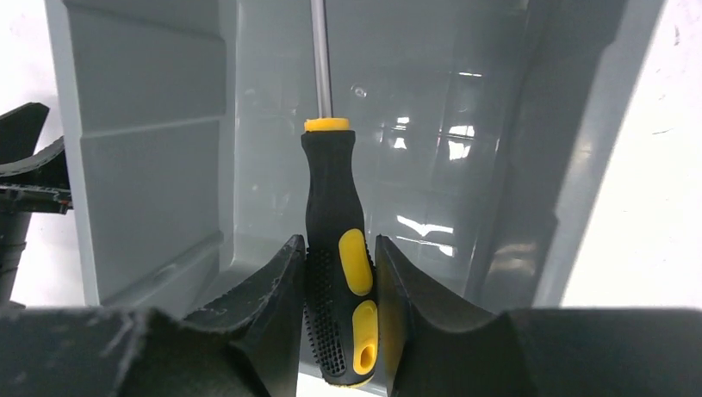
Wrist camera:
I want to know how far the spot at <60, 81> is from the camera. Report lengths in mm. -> The depth is 207 mm.
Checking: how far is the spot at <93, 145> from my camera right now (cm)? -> Somewhere near 22.5 cm.
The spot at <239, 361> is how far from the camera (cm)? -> Looks like 5.4 cm.
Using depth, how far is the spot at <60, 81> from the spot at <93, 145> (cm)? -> Close to 3.9 cm.
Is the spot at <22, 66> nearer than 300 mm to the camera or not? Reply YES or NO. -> NO.
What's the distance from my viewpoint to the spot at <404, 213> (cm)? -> Roughly 35.1 cm.
